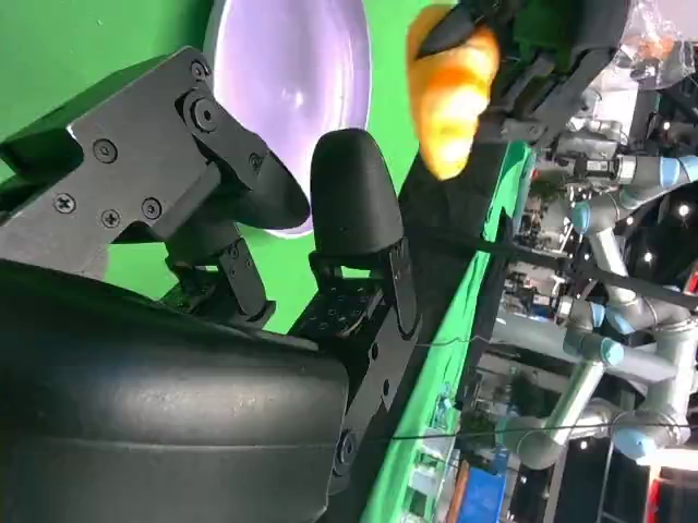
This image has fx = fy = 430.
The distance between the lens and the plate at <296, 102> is 0.305 m.
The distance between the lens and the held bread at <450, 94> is 0.219 m.
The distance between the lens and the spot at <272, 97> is 0.280 m.
